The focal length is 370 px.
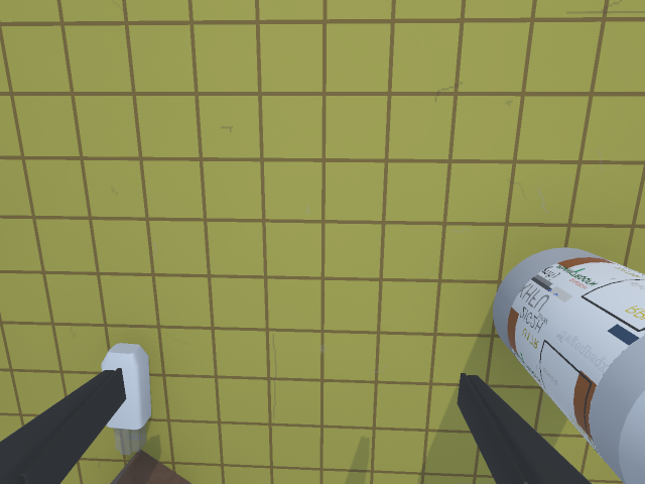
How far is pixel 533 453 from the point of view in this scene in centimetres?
7.5

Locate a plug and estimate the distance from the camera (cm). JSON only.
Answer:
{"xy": [136, 396], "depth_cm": 16.9}

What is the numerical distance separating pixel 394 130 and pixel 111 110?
0.376 ft

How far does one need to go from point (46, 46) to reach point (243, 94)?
79 mm

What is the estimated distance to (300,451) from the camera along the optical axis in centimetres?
18.7

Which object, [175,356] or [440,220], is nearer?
[440,220]

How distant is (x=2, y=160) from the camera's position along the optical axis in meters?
0.159

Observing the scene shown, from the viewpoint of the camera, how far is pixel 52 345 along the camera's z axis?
0.179 metres

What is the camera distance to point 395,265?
162 millimetres

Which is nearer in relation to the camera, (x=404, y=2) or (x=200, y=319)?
(x=404, y=2)

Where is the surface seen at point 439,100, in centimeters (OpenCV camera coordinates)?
(4.6, -5.5, 14.5)

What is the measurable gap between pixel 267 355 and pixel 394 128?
0.115 metres

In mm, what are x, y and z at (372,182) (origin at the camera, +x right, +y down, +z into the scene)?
(21, -25, 154)

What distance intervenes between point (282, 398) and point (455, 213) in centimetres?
11.7

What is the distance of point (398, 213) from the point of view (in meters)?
0.156

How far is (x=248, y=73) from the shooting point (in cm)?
14.6

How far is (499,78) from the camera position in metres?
0.142
